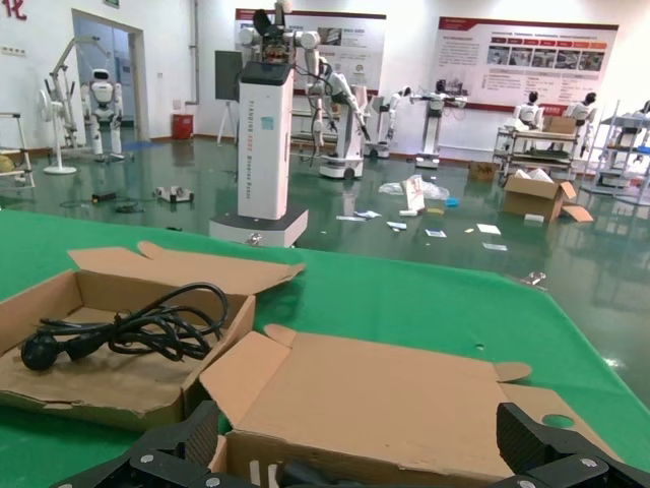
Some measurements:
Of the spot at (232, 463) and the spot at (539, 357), the spot at (232, 463) is higher.
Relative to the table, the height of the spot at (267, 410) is 4 cm.
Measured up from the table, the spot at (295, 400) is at 4 cm.
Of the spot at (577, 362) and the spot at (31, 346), the spot at (31, 346) is higher.
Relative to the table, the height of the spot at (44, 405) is 4 cm.
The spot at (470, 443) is 3 cm above the table.
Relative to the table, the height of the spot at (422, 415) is 3 cm.
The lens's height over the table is 29 cm.
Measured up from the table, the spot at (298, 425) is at 5 cm.
